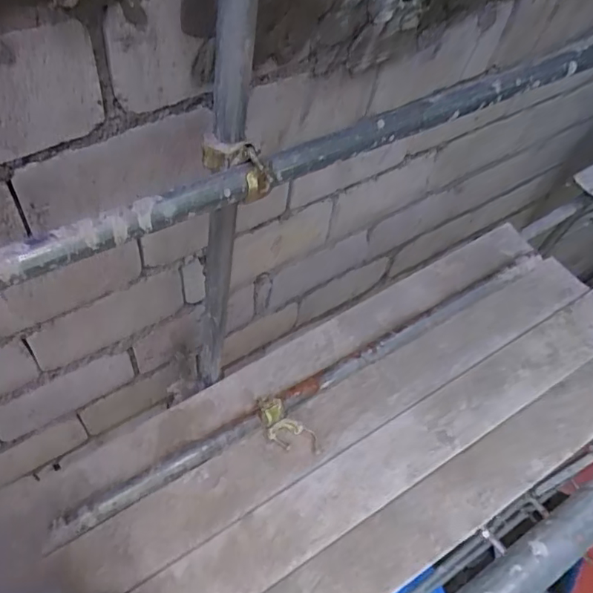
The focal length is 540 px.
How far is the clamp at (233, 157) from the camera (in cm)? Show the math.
Opposite edges: (205, 133), (269, 191)
Physical size ≈ 12.8 cm
Size in the image = √((269 − 205)² + (191 − 133)²) = 86 px
Distance = focal length × physical size ÷ size in the image = 540 × 12.8 ÷ 86 = 80.4 cm
